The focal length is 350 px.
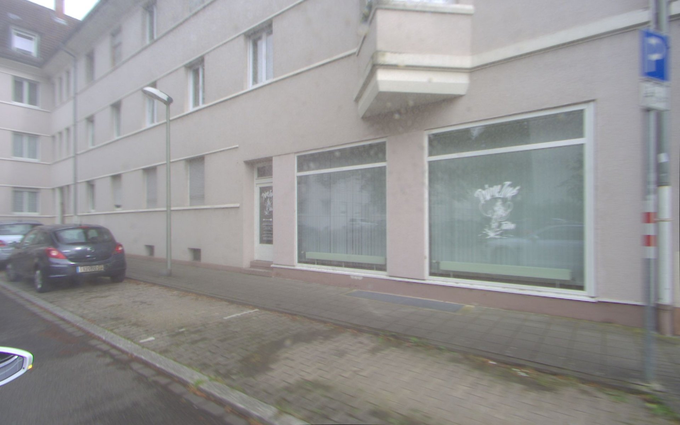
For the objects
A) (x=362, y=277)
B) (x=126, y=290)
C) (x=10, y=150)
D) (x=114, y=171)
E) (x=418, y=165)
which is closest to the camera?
(x=418, y=165)

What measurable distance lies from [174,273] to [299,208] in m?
3.95

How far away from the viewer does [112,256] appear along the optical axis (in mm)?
8391

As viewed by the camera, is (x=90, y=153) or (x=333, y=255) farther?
(x=90, y=153)

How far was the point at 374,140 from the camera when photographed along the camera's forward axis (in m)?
7.01

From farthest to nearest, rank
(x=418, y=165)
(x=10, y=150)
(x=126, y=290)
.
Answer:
(x=10, y=150), (x=126, y=290), (x=418, y=165)

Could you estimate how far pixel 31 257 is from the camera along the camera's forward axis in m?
8.07

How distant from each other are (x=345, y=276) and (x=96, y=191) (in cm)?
1492

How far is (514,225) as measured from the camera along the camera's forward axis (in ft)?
19.0

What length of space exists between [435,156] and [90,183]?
17.9 m

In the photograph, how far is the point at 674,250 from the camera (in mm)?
4305

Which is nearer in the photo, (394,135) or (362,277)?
(394,135)

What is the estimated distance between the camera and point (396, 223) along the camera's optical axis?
21.9 feet

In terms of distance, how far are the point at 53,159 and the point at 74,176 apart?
4116 millimetres

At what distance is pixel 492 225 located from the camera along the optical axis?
223 inches

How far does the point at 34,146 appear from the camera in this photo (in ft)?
67.2

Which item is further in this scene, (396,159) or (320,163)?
(320,163)

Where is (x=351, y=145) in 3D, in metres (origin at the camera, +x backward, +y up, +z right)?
(-7.33, 1.49, 0.24)

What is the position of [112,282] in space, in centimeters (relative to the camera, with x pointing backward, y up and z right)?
(-876, -152, -573)

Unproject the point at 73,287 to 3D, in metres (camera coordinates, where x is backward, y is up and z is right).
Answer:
(-7.99, -1.51, -6.13)

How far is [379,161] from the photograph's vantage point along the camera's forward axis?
7261mm

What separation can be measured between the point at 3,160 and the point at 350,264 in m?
22.4

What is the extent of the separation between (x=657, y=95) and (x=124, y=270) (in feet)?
33.7
